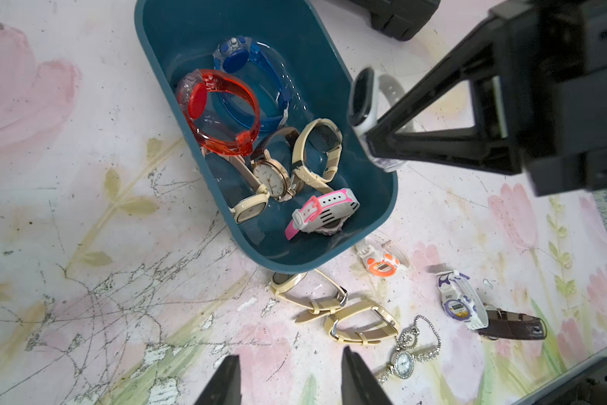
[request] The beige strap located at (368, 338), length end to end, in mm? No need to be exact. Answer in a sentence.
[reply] The overall length of the beige strap located at (368, 338) works out to 59 mm.
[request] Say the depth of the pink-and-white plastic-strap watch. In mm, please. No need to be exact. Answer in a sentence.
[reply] The range from the camera to the pink-and-white plastic-strap watch is 239 mm.
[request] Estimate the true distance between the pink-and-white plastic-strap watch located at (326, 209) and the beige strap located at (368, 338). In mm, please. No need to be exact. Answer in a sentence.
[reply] Between the pink-and-white plastic-strap watch located at (326, 209) and the beige strap located at (368, 338), the distance is 125 mm.
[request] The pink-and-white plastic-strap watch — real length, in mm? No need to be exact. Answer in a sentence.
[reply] The longest visible dimension of the pink-and-white plastic-strap watch is 65 mm.
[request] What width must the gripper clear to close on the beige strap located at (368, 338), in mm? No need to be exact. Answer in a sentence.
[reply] The estimated width of the beige strap located at (368, 338) is 41 mm.
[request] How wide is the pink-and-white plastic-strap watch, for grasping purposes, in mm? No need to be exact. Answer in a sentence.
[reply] The pink-and-white plastic-strap watch has a width of 31 mm.
